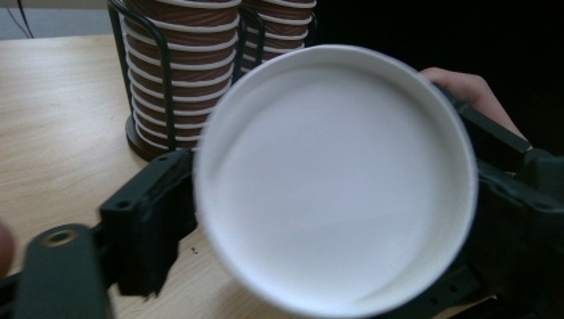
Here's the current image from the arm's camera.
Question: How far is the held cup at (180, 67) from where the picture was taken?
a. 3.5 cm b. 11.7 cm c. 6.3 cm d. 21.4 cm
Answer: d. 21.4 cm

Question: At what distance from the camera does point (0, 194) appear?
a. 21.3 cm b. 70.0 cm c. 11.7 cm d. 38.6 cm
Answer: a. 21.3 cm

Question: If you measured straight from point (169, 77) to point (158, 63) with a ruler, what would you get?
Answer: 1.4 cm.

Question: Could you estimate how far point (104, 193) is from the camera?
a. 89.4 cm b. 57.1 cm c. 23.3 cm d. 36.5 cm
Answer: c. 23.3 cm

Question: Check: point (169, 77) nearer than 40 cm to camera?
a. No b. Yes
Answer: b. Yes

